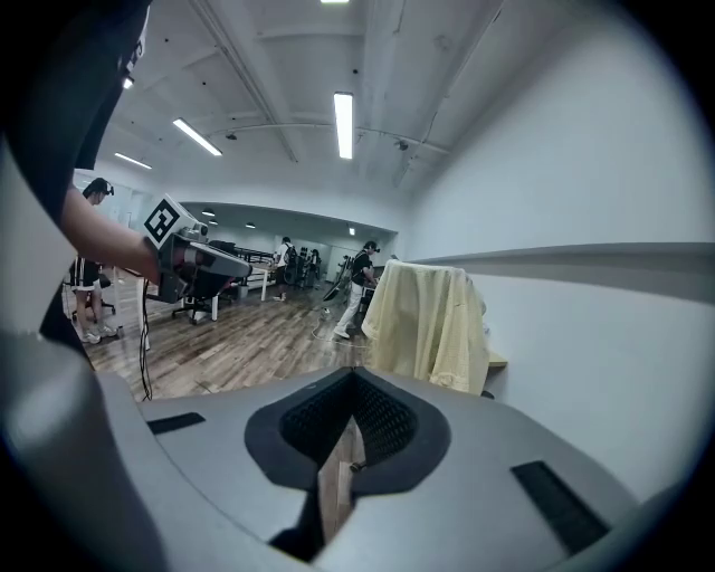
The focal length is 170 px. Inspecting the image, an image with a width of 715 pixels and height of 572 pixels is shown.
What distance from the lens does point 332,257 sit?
213.14 inches

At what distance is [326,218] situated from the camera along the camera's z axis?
3.74 metres

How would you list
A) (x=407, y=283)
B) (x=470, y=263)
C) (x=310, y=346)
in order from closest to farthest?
1. (x=407, y=283)
2. (x=470, y=263)
3. (x=310, y=346)

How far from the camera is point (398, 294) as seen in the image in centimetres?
55.2

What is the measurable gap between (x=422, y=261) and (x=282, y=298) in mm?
3379

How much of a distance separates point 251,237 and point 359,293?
4433 mm

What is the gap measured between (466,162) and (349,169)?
2.82 m

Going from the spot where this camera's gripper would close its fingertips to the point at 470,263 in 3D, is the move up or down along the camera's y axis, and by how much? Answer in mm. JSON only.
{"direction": "up", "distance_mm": 278}

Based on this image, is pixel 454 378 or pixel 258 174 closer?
pixel 454 378

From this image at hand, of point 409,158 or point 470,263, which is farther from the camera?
point 409,158

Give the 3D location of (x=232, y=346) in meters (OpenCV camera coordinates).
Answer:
(-1.471, 0.734, 1.668)

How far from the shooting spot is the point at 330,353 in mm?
2150

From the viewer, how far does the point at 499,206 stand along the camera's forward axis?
104.0 centimetres

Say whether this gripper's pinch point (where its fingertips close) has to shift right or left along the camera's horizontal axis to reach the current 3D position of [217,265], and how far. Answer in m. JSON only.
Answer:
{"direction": "left", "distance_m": 0.219}

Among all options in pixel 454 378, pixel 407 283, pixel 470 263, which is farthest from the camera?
pixel 470 263

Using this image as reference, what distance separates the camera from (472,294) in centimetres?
44.0

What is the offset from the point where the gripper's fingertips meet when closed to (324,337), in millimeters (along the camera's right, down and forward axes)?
(-512, 786, 2467)

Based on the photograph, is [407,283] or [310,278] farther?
[310,278]

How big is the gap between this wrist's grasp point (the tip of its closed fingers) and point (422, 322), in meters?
0.39

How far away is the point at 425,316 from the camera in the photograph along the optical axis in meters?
0.45

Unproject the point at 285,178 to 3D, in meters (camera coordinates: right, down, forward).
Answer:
(-1.721, -2.554, 3.473)

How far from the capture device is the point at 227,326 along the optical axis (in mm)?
2058

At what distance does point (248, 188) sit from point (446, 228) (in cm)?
443.5

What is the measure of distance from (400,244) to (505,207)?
2792mm

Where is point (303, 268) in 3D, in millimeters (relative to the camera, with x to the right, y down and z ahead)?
(-1759, -527, 5332)

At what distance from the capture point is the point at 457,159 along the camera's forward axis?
1702mm

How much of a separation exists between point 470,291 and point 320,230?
202.89 inches
